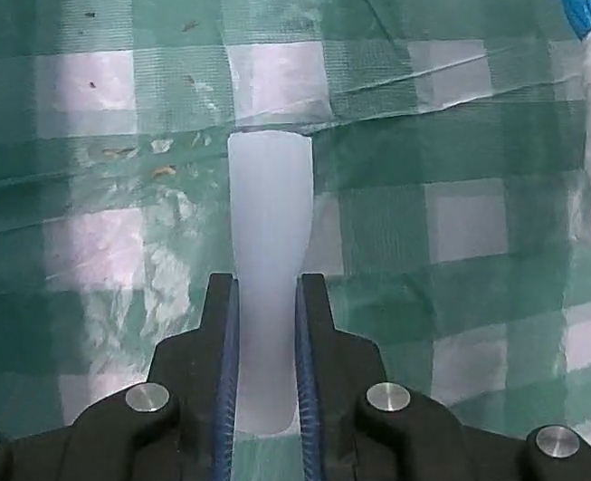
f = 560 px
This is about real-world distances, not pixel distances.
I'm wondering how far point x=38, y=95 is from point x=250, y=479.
My estimate is 16.1 centimeters.
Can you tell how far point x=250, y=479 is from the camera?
Maybe 19.9 centimeters.
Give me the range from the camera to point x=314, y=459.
About 8.0 centimeters.
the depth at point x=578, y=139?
Its depth is about 22.2 centimeters.
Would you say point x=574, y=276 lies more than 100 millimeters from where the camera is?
Yes.
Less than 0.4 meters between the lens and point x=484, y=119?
Yes.
